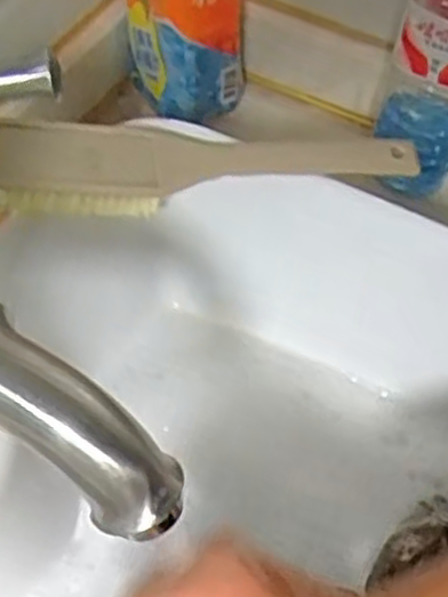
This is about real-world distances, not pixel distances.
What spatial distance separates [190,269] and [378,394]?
13.6cm

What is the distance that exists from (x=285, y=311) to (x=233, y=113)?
0.227 metres

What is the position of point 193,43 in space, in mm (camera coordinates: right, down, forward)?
(-20, -173, 590)

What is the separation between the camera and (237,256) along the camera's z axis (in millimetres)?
496

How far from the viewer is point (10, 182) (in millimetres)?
415

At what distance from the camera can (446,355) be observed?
46.3cm

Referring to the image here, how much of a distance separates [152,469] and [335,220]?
9.82 inches

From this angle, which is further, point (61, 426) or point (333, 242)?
point (333, 242)

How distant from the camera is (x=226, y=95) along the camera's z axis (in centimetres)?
65.1

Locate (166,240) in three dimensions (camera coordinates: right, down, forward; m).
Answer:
(-0.034, -0.034, 0.506)

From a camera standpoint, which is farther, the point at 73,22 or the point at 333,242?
the point at 73,22

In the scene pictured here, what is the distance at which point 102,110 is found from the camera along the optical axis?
67.2 cm

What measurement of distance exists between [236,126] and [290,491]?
323mm

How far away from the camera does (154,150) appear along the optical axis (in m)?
0.447

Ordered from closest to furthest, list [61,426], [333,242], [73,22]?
[61,426] → [333,242] → [73,22]

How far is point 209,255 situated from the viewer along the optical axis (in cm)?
50.2

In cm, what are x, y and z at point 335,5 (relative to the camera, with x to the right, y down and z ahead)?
(8.4, -21.6, 63.8)

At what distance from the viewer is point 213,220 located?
0.493 meters

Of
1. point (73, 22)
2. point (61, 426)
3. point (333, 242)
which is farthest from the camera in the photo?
point (73, 22)

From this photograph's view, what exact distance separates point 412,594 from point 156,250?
28.4cm

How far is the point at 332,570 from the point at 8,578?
0.166m

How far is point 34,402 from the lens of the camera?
0.236 metres
